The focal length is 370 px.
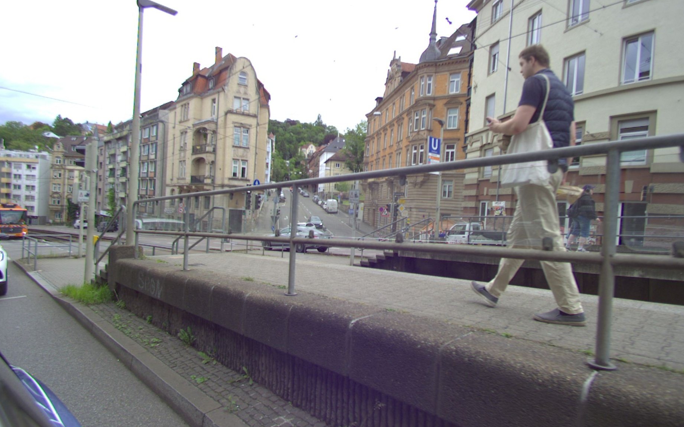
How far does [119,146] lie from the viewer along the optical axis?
71.4m

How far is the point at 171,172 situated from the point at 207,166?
1320 centimetres

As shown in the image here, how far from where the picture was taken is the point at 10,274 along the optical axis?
408 inches

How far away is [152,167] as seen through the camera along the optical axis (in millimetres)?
58758

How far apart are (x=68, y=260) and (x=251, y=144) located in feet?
99.0

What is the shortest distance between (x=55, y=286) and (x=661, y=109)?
858 inches

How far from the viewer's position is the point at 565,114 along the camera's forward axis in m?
2.14

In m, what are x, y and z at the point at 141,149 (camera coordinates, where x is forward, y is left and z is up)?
(61.14, 33.23, 10.29)

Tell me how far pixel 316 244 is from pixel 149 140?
2000 inches

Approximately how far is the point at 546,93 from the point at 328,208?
69.9 m

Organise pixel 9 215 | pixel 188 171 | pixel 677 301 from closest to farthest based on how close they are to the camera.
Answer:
pixel 677 301 → pixel 9 215 → pixel 188 171

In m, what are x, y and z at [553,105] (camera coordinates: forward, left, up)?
(2.20, -1.25, 0.62)

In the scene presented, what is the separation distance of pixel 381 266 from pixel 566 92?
35.6 feet

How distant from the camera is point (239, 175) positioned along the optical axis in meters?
42.4

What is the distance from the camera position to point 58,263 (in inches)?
519

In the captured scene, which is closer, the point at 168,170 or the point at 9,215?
the point at 9,215

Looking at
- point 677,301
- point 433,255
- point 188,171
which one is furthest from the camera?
point 188,171

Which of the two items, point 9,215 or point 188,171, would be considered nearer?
point 9,215

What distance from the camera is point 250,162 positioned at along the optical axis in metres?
43.0

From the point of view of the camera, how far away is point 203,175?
150 feet

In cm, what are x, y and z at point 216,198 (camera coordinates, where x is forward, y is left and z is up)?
(4314, 1476, 173)

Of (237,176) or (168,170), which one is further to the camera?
(168,170)

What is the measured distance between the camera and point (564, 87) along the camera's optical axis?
2.14 metres
